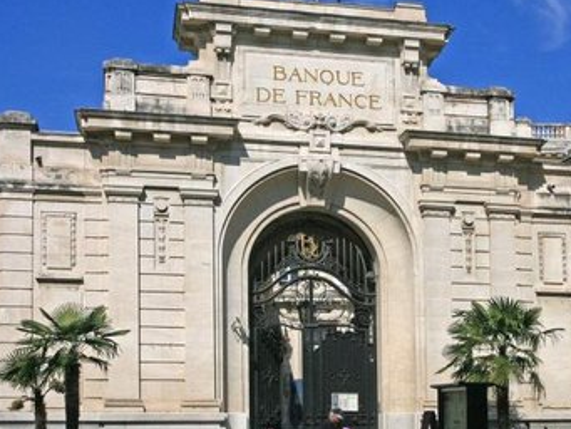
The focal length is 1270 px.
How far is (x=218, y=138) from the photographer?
23.7 metres

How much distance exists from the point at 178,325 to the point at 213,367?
100 cm

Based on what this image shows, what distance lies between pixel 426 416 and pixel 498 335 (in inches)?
398

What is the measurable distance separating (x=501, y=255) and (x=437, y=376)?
9.18 ft

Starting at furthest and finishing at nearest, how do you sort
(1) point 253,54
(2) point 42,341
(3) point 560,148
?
(3) point 560,148
(1) point 253,54
(2) point 42,341

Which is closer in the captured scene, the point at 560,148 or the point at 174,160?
the point at 174,160

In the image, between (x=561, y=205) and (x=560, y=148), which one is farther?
(x=560, y=148)

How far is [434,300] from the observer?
960 inches

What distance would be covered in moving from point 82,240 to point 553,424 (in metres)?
9.73

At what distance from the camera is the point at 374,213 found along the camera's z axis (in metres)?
24.9

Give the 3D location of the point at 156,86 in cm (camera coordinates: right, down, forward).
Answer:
(-241, -240, 2391)

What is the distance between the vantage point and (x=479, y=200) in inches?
985

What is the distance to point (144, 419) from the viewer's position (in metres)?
22.7

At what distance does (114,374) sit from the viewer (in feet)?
74.7

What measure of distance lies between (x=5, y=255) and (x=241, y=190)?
4.46 metres

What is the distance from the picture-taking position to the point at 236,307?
946 inches

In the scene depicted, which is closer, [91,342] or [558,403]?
[91,342]

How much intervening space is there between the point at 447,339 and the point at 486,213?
8.75 feet

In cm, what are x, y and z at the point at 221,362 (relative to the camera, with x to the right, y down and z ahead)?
(-117, 273, 2352)

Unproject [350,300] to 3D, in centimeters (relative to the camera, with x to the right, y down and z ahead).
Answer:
(128, 169, 2497)

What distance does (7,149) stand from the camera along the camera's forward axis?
23144mm

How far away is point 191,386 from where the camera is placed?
908 inches

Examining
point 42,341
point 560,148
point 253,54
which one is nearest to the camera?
point 42,341
